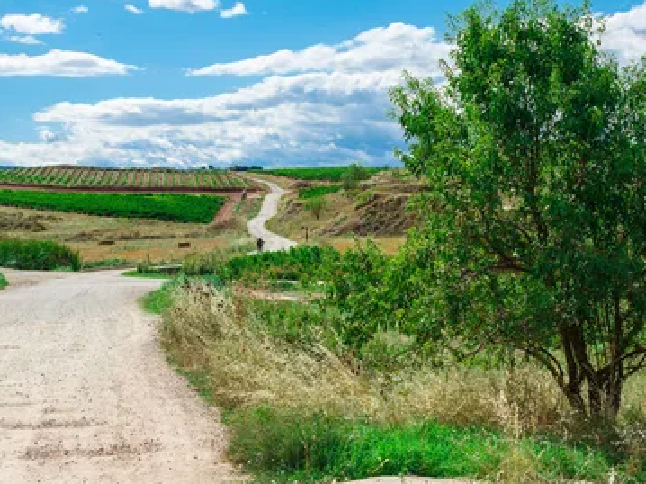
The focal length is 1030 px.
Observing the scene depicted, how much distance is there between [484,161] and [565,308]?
1.65 meters

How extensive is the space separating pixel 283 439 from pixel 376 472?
3.43ft

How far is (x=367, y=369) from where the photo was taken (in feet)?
40.9

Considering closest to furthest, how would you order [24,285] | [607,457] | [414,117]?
1. [607,457]
2. [414,117]
3. [24,285]

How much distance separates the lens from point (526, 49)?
10868mm

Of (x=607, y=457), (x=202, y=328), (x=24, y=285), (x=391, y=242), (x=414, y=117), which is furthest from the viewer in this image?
(x=391, y=242)

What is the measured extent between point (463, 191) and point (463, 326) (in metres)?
1.38

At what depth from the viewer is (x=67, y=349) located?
18154mm

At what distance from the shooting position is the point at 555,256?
10184mm

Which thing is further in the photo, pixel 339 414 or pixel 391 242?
pixel 391 242

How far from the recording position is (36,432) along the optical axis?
36.4 feet

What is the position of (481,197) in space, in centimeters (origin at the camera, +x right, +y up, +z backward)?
(156, 45, -1029)

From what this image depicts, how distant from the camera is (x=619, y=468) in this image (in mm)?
9177

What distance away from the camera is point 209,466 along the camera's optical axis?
968 cm

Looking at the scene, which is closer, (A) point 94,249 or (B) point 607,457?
(B) point 607,457

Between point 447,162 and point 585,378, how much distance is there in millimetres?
3154

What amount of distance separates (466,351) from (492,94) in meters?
2.74

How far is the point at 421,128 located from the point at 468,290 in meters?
1.83

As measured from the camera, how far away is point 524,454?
864cm

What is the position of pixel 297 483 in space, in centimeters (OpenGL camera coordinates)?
(-22, -208, -896)

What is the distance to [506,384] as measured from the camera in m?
11.0

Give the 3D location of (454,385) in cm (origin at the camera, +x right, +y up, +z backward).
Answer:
(137, -151, -1100)

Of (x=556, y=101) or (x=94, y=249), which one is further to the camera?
(x=94, y=249)
